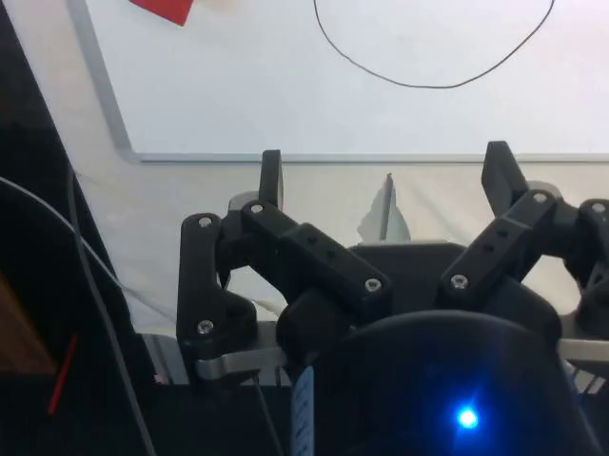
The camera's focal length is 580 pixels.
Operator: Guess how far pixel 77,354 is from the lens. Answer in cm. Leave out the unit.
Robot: 116.9
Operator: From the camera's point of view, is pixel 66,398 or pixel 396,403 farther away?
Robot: pixel 66,398
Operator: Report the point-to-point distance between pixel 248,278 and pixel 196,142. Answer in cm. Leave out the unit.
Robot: 25.6
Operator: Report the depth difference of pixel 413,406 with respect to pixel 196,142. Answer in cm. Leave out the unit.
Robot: -54.5
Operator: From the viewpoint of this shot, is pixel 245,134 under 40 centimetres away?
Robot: nope
